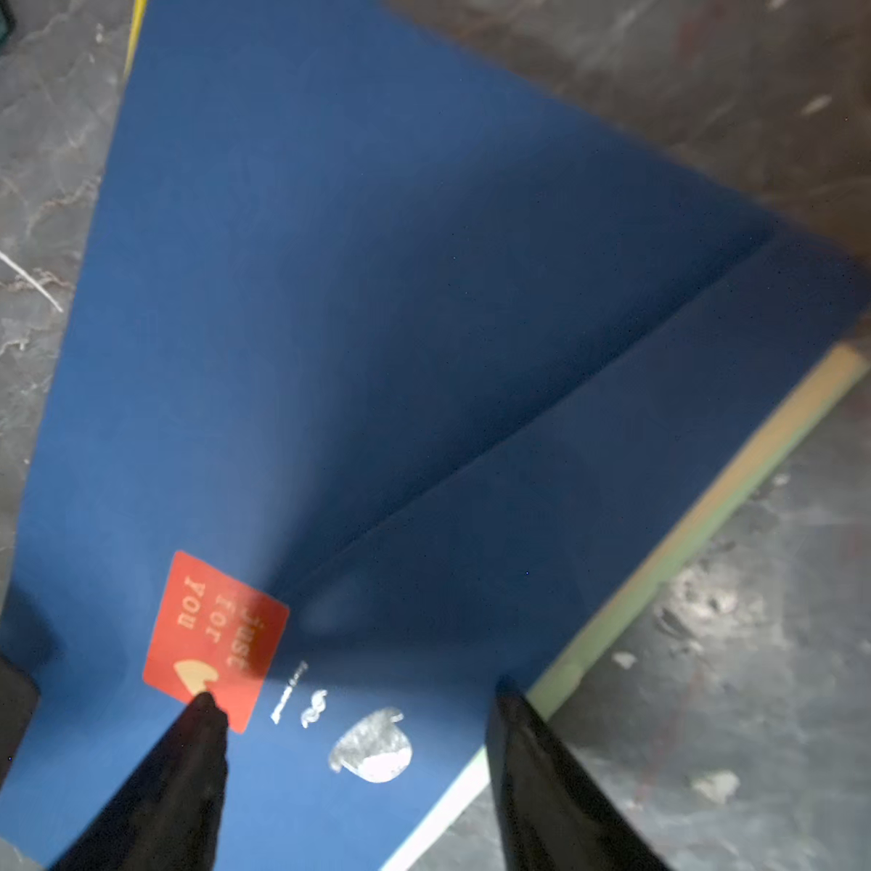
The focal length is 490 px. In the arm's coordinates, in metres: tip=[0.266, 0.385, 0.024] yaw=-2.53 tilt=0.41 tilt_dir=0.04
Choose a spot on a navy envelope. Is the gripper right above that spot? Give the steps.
Navy envelope: pixel (374, 303)
Going straight down, the gripper lands at: (379, 690)
Error right in the image ≈ -0.001 m
Error up in the image ≈ 0.073 m
Image right, in the arm's axes = (cos(yaw), sin(yaw)) = (cos(-2.53), sin(-2.53)) = (-0.819, -0.574)
Image up, in the arm's axes = (-sin(yaw), cos(yaw)) = (0.574, -0.819)
Move = error right × image right + error up × image up = -0.001 × (-0.819, -0.574) + 0.073 × (0.574, -0.819) = (0.043, -0.059) m
New position = tip + move = (0.266, 0.385) + (0.043, -0.059) = (0.309, 0.326) m
Length of the move = √(0.043² + (-0.059)²) = 0.073 m
Lined up (within 0.02 m)? 0.073 ≥ 0.02, so no
